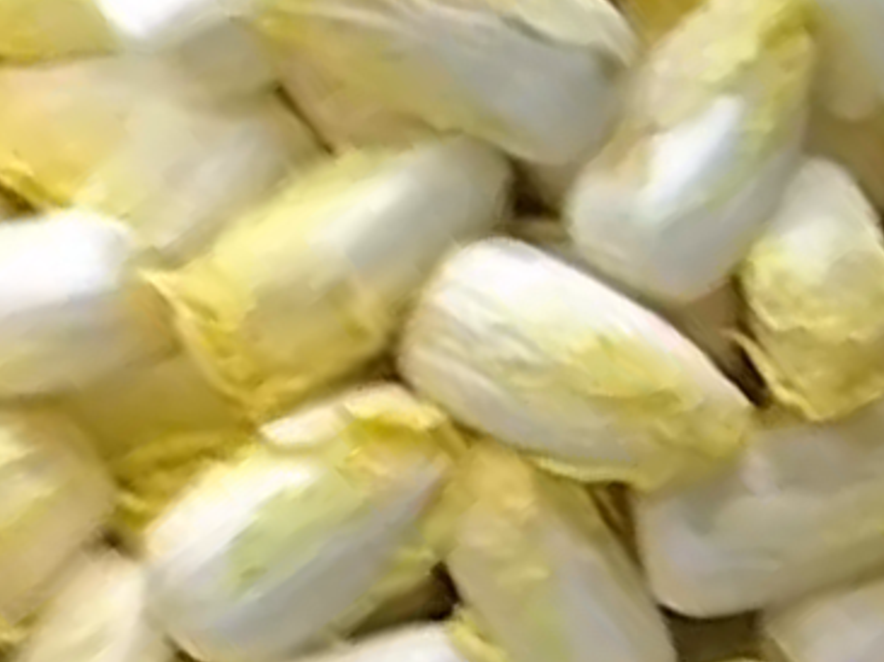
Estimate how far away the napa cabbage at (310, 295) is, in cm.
73.0
